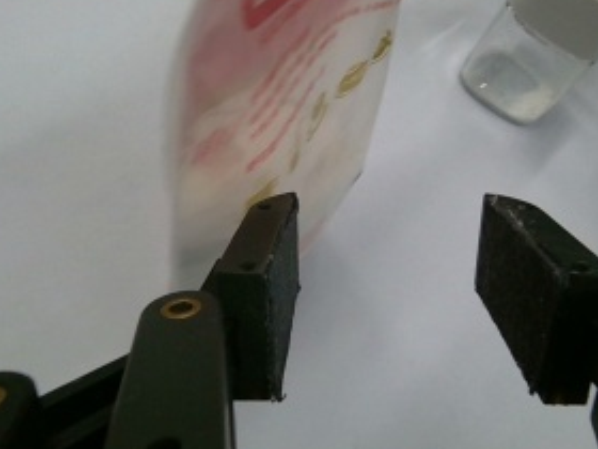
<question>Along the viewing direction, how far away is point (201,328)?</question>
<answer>70 millimetres</answer>
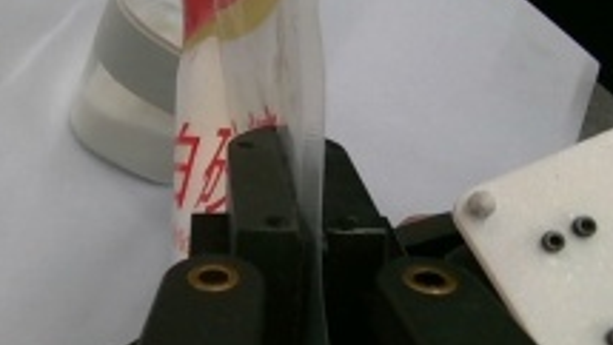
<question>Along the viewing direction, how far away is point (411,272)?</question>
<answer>78 millimetres</answer>
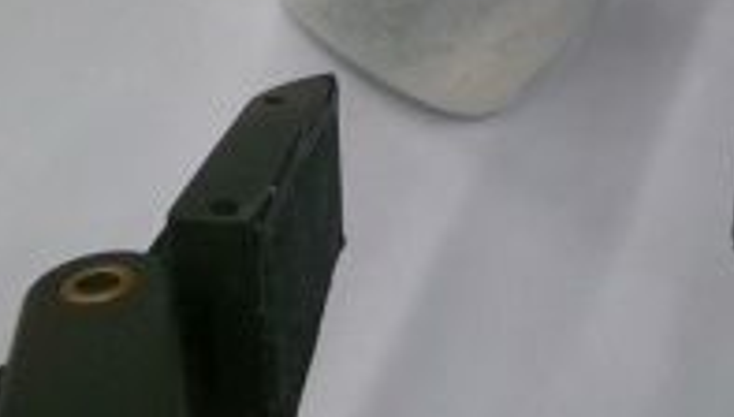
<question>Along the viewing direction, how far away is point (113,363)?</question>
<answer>65 millimetres</answer>
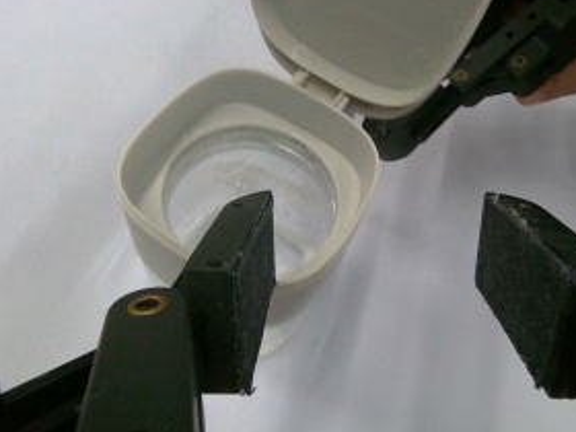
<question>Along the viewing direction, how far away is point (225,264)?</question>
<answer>76 millimetres</answer>
